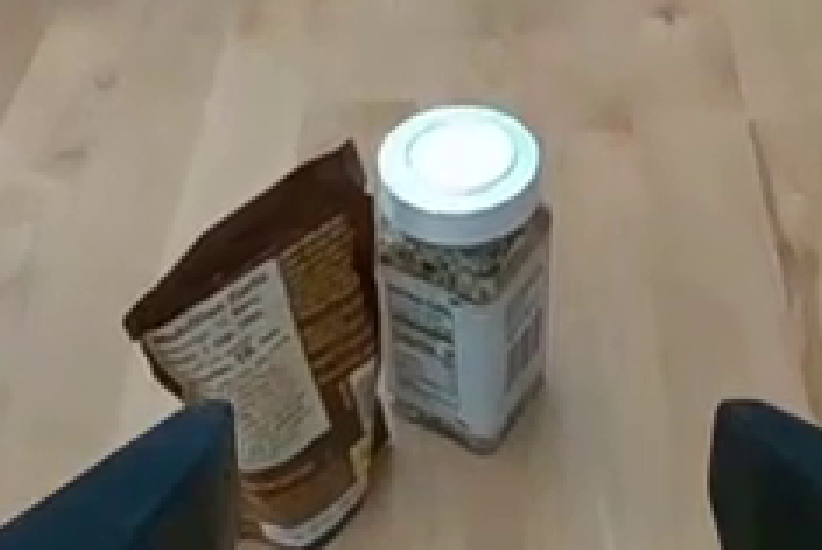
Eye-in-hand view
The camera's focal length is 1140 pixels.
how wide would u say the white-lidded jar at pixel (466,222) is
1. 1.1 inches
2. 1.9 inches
2.
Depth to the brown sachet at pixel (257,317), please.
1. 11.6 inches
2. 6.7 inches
1.
